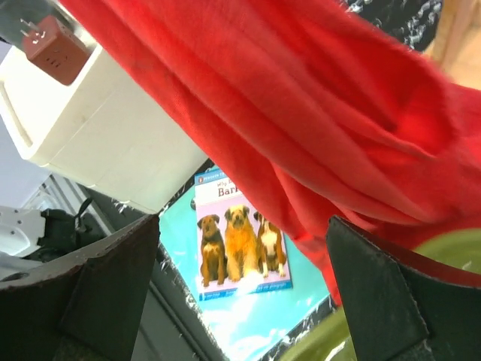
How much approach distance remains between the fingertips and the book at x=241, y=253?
5.4 inches in the pointing direction.
